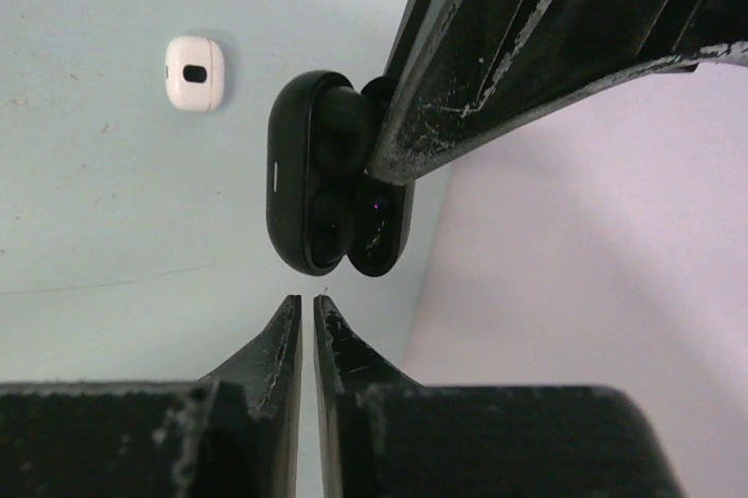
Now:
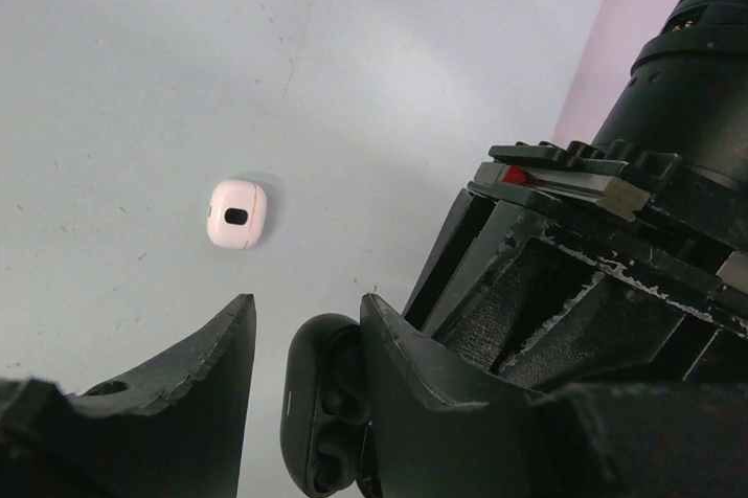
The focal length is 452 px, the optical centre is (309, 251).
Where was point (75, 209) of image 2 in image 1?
[23, 79]
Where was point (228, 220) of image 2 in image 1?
[187, 78]
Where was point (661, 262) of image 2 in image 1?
moved
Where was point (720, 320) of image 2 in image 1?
moved
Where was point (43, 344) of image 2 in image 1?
[24, 229]
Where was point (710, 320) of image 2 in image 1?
moved
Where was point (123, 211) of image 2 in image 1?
[76, 79]
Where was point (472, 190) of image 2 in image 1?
moved
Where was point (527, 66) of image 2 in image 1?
out of view
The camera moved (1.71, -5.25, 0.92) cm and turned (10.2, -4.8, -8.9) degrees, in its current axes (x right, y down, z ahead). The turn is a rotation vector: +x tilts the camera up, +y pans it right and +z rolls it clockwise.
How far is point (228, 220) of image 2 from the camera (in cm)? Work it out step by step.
In image 1: (187, 78)
Lens distortion: small
Without the rotation = (187, 78) rotated by (-10.2, 4.8, 8.9) degrees = (252, 154)
Disparity in y = 154 - 220 = -66 px
Pixels from centre = 154 - 251 = -97 px
Depth = (focal length * move down - pixels from centre * move ahead) / disparity = (452 * (-5.25) - (-97) * 0.92) / (-66) = (-2373 - (-89.24)) / (-66) = -2283.76 / (-66) = 34.6 cm
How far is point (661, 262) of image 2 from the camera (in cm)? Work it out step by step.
In image 1: it moved, so can't triangulate
Depth by eye ≈ 10.3 cm
